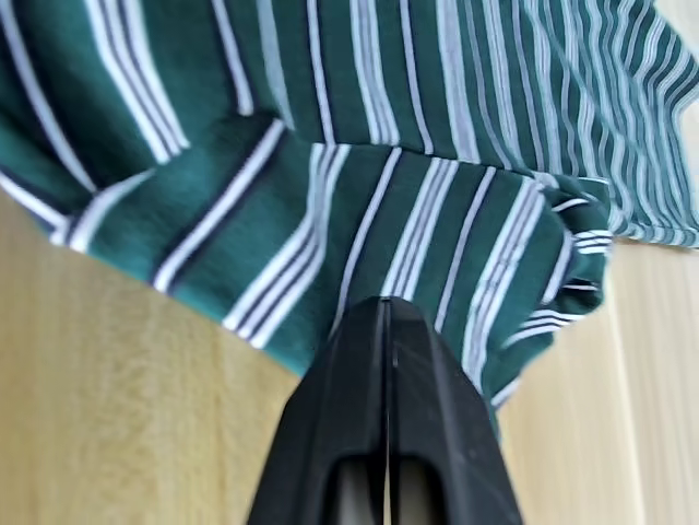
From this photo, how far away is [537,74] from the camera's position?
182mm

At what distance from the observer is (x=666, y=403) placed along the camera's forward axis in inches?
8.90

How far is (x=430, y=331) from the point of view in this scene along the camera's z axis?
0.08m

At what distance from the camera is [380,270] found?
10.4 cm

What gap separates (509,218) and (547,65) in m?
0.13

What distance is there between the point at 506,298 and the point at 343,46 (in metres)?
0.10

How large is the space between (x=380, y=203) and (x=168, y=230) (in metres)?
0.06

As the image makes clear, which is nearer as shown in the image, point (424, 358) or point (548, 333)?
point (424, 358)

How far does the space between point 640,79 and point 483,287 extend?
0.960ft

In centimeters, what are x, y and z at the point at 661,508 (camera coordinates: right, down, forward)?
(19.5, 14.6, 20.6)

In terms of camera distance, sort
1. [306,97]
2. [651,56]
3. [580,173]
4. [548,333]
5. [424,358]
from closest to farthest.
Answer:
[424,358] → [306,97] → [548,333] → [580,173] → [651,56]

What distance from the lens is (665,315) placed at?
0.796 ft

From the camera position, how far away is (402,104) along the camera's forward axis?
12.2 cm

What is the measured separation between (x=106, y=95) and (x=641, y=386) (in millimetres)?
291

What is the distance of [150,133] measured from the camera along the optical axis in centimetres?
6.5

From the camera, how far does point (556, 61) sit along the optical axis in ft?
0.64

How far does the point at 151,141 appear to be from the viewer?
2.56 inches

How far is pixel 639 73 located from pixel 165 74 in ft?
1.18

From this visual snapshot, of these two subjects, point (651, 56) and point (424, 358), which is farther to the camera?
point (651, 56)

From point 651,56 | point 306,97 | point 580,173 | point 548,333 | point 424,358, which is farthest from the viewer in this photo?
point 651,56

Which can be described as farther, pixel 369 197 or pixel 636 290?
pixel 636 290

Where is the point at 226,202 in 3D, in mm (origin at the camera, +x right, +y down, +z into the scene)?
(-28, -17, 72)

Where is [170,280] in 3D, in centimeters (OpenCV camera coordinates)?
(-4.0, 0.0, 7.1)
